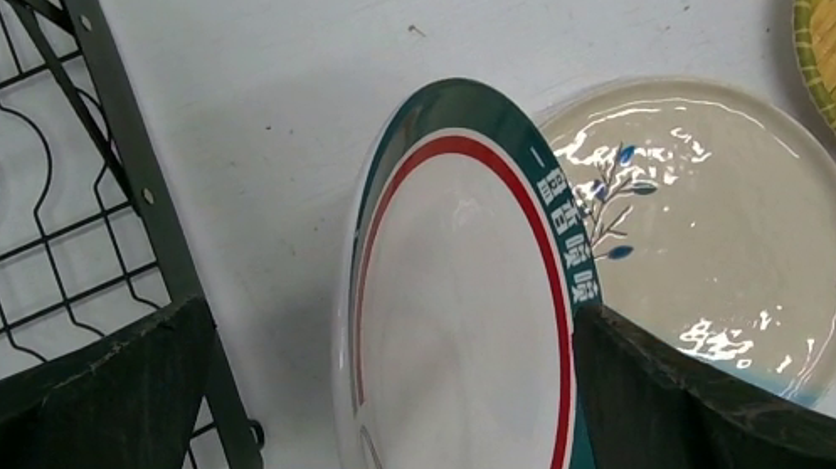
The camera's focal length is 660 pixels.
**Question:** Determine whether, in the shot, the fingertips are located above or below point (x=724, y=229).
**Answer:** below

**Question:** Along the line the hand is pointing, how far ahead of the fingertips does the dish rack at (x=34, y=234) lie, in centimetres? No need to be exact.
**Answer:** 15 centimetres

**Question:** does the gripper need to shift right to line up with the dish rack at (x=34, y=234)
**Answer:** no

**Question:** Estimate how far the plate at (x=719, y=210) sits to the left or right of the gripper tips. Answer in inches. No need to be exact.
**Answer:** 7 inches to the right

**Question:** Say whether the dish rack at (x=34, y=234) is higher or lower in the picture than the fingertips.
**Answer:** higher

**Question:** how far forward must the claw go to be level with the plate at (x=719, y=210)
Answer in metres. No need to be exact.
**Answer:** 0.16 metres

